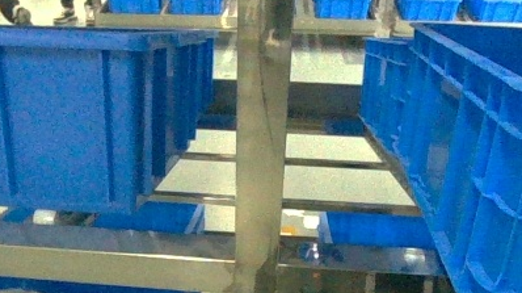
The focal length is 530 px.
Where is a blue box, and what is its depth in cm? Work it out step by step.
Location: (38, 117)
Endpoints: (6, 205), (11, 28)
Size in pixels = √((11 − 6)² + (205 − 28)²) = 177 px
Physical size ≈ 17.4 cm
Distance = focal length × physical size / size in pixels = 530 × 17.4 / 177 = 52.1 cm
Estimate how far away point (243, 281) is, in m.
0.485
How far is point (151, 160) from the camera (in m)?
0.589
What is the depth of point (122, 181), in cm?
52.1
